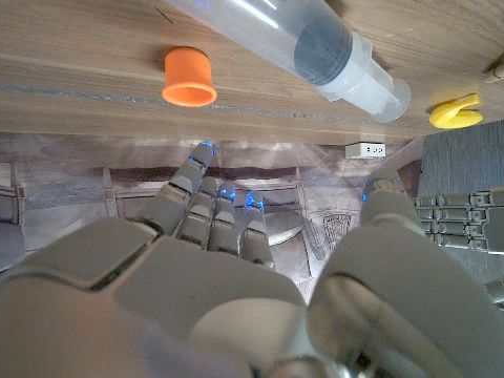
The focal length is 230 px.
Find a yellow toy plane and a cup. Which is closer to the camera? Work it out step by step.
Yellow toy plane: at (455, 110), depth ≈ 45.9 cm
Cup: at (188, 78), depth ≈ 23.3 cm
Comparison: 23.3 < 45.9
Closer: cup
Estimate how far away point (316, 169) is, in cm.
88.7
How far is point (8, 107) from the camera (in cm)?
36.5
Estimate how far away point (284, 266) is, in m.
0.756
